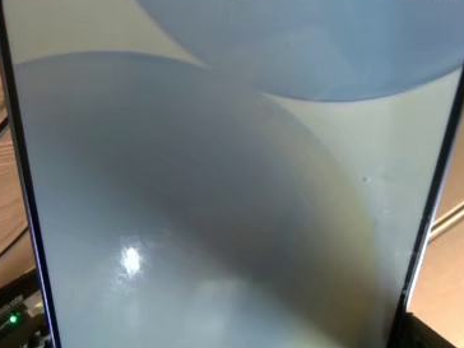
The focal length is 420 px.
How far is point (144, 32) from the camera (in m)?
0.068
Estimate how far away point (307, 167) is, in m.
0.077
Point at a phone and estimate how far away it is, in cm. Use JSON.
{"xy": [235, 93], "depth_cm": 7.2}
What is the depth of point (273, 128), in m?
0.074
